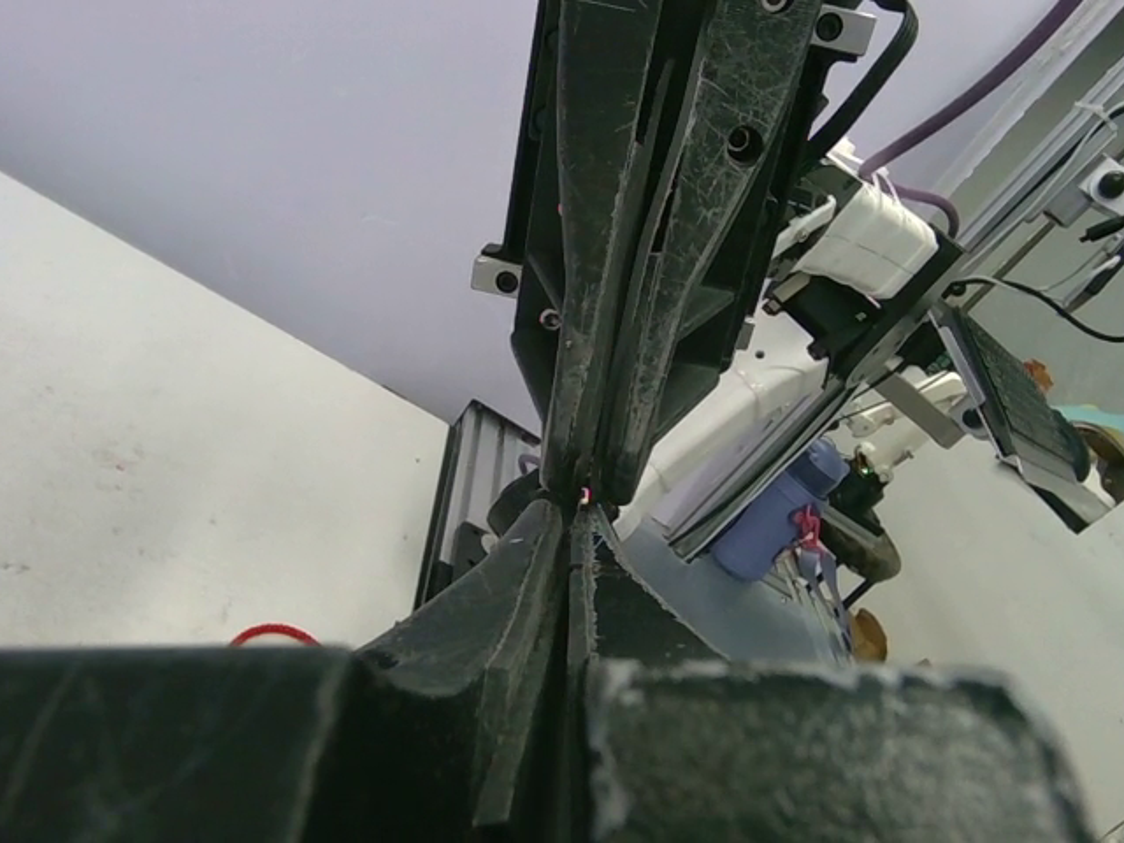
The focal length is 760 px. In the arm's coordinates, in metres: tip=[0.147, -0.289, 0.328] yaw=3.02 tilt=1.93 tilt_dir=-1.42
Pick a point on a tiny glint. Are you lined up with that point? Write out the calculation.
Tiny glint: pixel (583, 496)
Where the gripper would land if lowered straight down: (568, 516)
Gap right in the image: about -0.001 m
Gap up in the image: about -0.002 m
Image right, in the arm's axes = (cos(yaw), sin(yaw)) = (cos(3.02), sin(3.02)) = (-0.993, 0.121)
Image up, in the arm's axes = (-sin(yaw), cos(yaw)) = (-0.121, -0.993)
Move = gap right * image right + gap up * image up = -0.001 * (-0.993, 0.121) + (-0.002) * (-0.121, -0.993) = (0.001, 0.002) m
Target = tip + move = (0.147, -0.289) + (0.001, 0.002) = (0.148, -0.287) m
Length of the move = sqrt(0.001^2 + 0.002^2) = 0.002 m
Lined up (within 0.02 m)? 0.002 < 0.02, so yes
